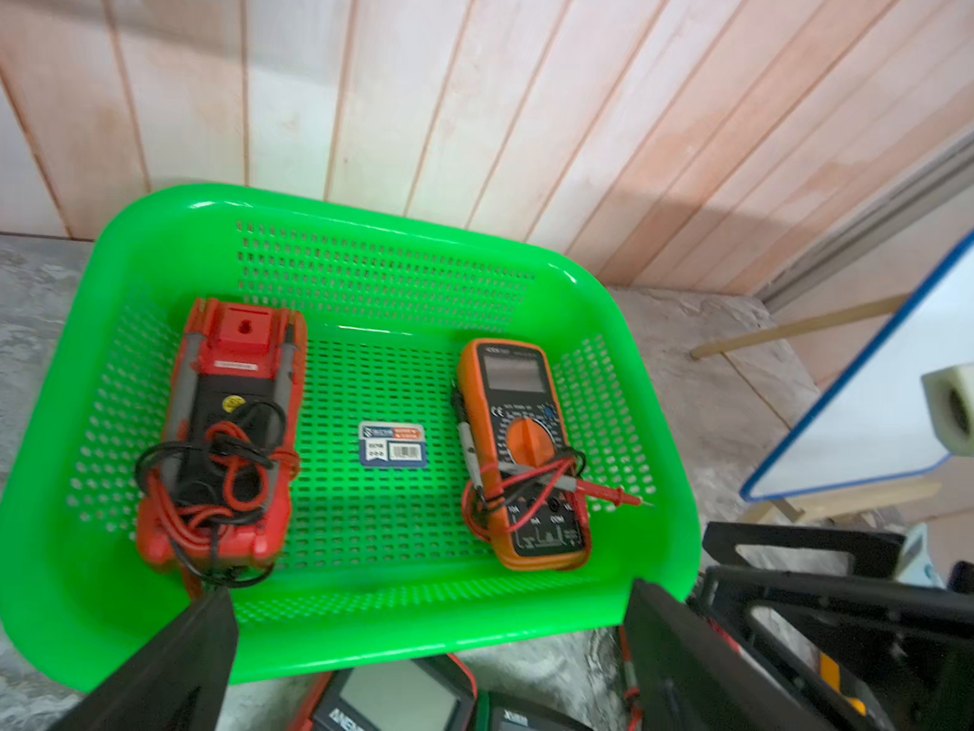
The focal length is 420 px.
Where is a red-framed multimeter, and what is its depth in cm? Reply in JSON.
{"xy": [422, 695], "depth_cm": 23.7}
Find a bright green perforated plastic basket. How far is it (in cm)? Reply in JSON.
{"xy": [298, 252], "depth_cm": 31.3}
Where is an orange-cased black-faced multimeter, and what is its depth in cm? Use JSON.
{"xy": [530, 514], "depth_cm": 28.0}
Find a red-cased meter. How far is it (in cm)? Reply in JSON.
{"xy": [214, 478], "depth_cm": 22.1}
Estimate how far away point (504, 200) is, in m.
0.415
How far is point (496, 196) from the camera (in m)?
0.410
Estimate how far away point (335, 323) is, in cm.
36.6
